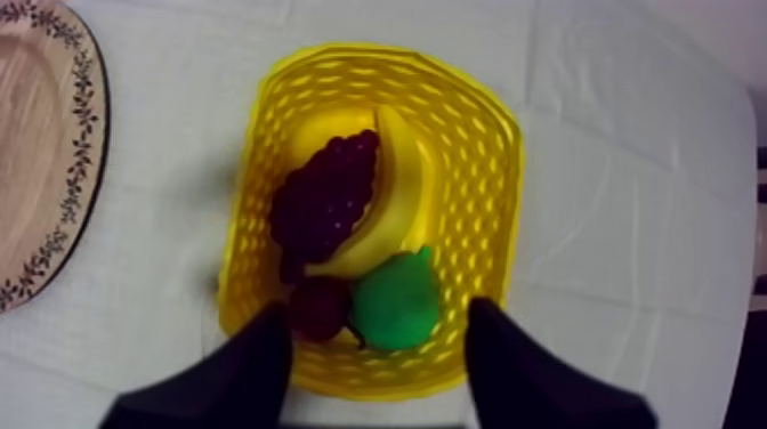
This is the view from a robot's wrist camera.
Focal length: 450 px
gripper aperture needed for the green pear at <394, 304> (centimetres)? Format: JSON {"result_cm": 6.8}
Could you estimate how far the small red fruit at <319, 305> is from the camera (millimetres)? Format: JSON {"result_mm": 303}
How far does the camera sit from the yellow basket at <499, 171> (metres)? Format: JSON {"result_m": 0.308}
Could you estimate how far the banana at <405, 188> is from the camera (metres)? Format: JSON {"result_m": 0.344}
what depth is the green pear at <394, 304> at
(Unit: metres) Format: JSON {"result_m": 0.302}
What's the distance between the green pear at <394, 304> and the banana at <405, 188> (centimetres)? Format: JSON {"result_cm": 9.3}
